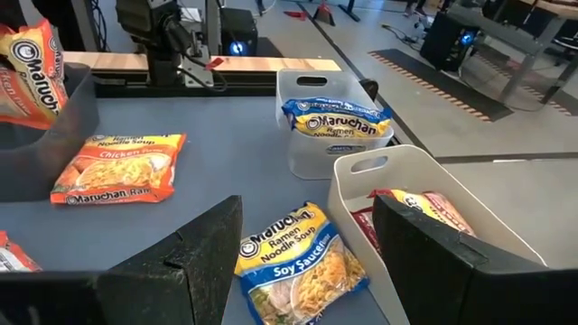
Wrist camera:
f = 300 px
With pixel rows counted downward from the top edge, which has the smaller row number, the blue-yellow packet at (298, 269) or the orange Maruchan ramen packet at (119, 171)?
Answer:
the orange Maruchan ramen packet
If the blue-yellow packet at (298, 269) shifted slightly right in the frame, would the horizontal distance between the blue-yellow packet at (298, 269) and the orange Maruchan ramen packet at (119, 171) shrink?
Answer:
no
Scanning the photo from the right edge inward, does the orange Maruchan ramen packet at (119, 171) show up later than the blue-yellow packet at (298, 269)?
Answer:
yes
Taking the top-left corner as the origin, which would have the minimum y pixel coordinate, the blue-yellow packet at (298, 269) or the orange Maruchan ramen packet at (119, 171)?
Answer:
the orange Maruchan ramen packet
If I add a logo on one half, which half makes it overlap the part of the grey bin at (37, 150), left or right?
Answer:
left
Someone sees this photo directly on a screen. Which half, right or left, should they look at to find the part of the grey bin at (37, 150)?
Answer:
left
